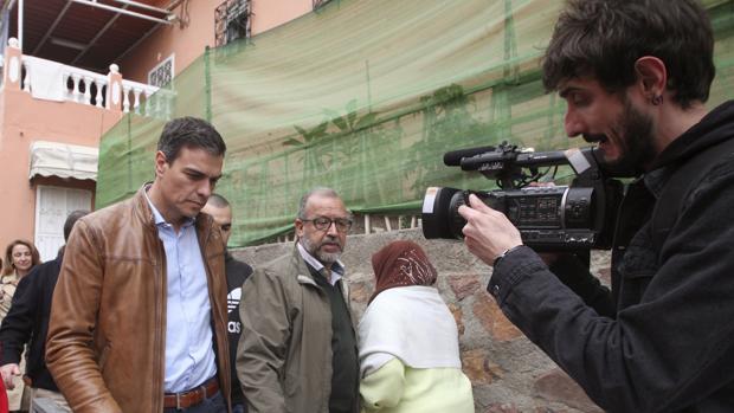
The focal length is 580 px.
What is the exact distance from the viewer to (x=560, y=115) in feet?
8.86

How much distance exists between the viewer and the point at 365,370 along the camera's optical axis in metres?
2.58

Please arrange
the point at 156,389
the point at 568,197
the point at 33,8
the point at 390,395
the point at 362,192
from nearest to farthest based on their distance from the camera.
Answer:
the point at 568,197, the point at 156,389, the point at 390,395, the point at 362,192, the point at 33,8

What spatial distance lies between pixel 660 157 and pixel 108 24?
1280 centimetres

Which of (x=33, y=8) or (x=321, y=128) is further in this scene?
(x=33, y=8)

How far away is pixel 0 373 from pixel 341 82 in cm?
263

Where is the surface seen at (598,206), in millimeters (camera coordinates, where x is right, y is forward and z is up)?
(496, 1243, 0)

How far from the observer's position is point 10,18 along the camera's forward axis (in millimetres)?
11516

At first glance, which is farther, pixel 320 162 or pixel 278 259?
pixel 320 162

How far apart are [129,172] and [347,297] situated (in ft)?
14.9

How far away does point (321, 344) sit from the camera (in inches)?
98.1

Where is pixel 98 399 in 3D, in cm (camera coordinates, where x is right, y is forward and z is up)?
(-85, 185, -61)

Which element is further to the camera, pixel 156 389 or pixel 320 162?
pixel 320 162

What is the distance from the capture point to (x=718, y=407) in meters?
0.94

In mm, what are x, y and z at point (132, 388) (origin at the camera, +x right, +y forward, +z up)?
(-804, 1986, -624)

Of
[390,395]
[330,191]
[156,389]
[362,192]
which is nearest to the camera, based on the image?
[156,389]

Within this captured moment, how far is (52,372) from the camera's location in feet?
6.35

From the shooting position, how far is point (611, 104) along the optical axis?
1.08 metres

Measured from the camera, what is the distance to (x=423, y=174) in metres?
3.33

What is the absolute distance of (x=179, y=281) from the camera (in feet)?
7.25

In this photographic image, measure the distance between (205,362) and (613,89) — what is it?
176cm

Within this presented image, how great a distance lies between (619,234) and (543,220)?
16cm

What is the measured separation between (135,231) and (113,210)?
0.14 meters
